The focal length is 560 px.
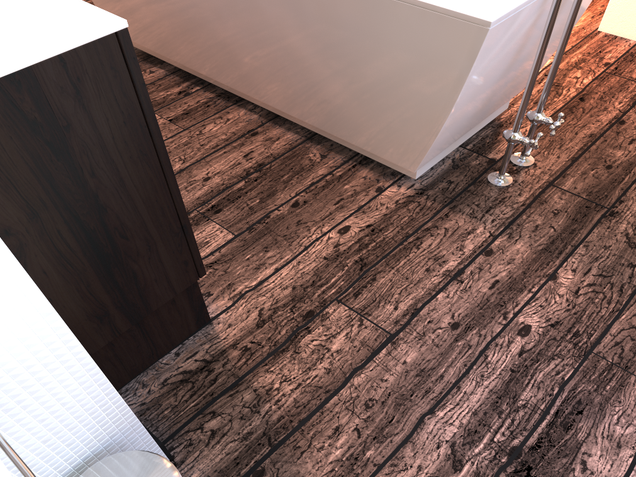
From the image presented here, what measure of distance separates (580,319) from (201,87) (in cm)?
182

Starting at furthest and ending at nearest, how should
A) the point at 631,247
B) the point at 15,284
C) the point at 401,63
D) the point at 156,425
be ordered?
the point at 631,247 > the point at 401,63 > the point at 156,425 > the point at 15,284

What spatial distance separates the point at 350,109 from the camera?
189cm

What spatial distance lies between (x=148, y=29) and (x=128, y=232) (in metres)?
1.63

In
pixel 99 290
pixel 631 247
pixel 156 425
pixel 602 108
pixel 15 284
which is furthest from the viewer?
pixel 602 108

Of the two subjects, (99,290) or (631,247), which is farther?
(631,247)

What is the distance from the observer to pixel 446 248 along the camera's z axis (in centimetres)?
176

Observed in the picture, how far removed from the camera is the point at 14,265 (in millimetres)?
687

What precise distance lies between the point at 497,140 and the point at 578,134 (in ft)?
1.04

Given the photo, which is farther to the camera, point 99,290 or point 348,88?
point 348,88

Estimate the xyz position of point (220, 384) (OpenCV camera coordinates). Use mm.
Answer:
(-254, 381, 1439)

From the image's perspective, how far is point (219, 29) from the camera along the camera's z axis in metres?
2.10

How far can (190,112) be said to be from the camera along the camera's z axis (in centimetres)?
237

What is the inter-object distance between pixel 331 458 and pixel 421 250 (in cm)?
72

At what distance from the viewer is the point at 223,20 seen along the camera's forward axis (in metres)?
2.05

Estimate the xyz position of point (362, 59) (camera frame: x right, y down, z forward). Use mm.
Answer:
(134, -536, 1695)

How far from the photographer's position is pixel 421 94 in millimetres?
1621

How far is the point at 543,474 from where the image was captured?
1.26 m

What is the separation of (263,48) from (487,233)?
100 centimetres

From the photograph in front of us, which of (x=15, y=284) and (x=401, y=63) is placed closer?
(x=15, y=284)

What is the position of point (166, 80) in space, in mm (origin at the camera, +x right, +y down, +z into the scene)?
(-689, -715, 2569)

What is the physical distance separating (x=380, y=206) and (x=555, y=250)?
571 millimetres

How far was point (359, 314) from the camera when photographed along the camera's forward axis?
5.20ft
